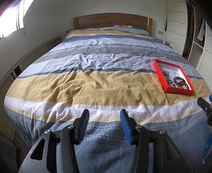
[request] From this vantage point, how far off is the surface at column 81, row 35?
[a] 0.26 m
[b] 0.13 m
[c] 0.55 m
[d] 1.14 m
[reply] d
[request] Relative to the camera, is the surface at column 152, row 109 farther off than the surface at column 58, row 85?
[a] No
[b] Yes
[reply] a
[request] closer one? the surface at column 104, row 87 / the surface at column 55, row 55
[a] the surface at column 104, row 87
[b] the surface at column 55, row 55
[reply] a
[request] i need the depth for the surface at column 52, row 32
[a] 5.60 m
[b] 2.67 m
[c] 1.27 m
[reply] c
